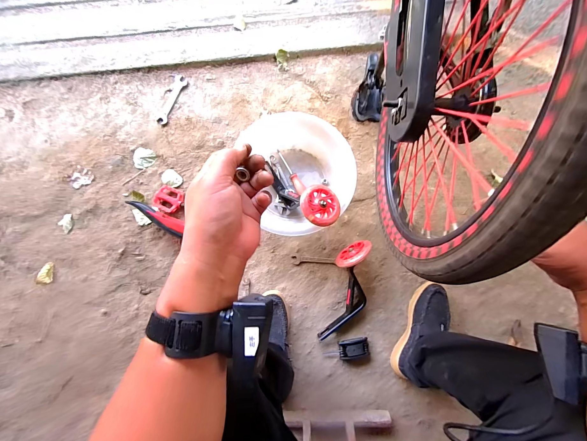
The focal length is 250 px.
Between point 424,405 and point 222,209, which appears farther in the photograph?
point 424,405

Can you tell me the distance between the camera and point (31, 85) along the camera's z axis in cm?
77.7

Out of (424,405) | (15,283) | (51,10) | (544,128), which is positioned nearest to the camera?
(544,128)

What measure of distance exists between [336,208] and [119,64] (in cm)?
83.2

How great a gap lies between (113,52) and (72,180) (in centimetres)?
43.4

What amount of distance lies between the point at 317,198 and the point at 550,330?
0.462 m

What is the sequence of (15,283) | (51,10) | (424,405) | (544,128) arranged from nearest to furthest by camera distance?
(544,128)
(424,405)
(15,283)
(51,10)

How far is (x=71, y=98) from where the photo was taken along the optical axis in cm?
79.1

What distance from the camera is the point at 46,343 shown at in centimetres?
70.5

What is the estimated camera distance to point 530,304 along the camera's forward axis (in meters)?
0.708

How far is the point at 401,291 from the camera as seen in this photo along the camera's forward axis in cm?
72.3

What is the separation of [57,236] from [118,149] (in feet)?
1.025

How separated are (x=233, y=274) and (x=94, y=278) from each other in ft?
2.298

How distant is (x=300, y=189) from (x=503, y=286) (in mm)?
657

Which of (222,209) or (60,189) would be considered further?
(60,189)

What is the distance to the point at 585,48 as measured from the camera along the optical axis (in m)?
0.152

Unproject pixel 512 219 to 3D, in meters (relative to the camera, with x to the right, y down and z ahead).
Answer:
(0.174, -0.001, 0.197)

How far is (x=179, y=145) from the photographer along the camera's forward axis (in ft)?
2.630

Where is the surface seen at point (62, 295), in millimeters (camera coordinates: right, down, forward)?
(-672, 219, 726)

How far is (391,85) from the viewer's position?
0.401m

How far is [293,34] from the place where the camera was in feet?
2.767

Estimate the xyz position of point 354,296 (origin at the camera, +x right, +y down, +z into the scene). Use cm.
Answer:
(17.5, 21.7, 71.1)

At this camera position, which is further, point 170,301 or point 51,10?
point 51,10
